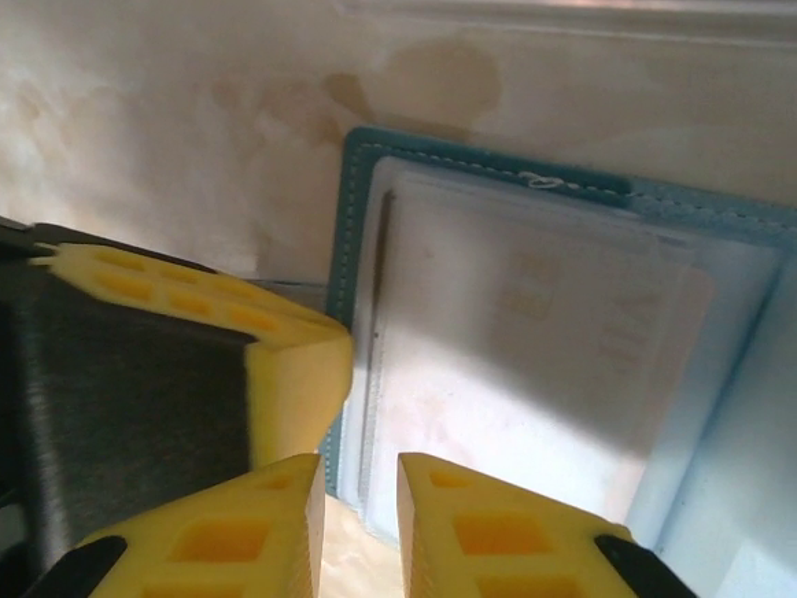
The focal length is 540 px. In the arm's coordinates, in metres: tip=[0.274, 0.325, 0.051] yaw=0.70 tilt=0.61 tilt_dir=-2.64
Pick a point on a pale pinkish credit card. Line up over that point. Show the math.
Pale pinkish credit card: pixel (550, 338)
Spot straight below the gripper: (438, 400)
Offset right in the image ~ 0.022 m
Offset up in the image ~ 0.021 m
Image right, in the arm's axes = (cos(yaw), sin(yaw)) = (cos(0.70), sin(0.70)) = (0.765, 0.644)
Image up, in the arm's axes = (-sin(yaw), cos(yaw)) = (-0.644, 0.765)
Move = offset right * image right + offset up * image up = 0.022 * (0.765, 0.644) + 0.021 * (-0.644, 0.765) = (0.003, 0.030) m
Target = tip + move = (0.274, 0.325) + (0.003, 0.030) = (0.277, 0.355) m
Distance to move = sqrt(0.003**2 + 0.030**2) = 0.030 m
Lined up before moving (within 0.02 m)? 0.030 >= 0.02, so no
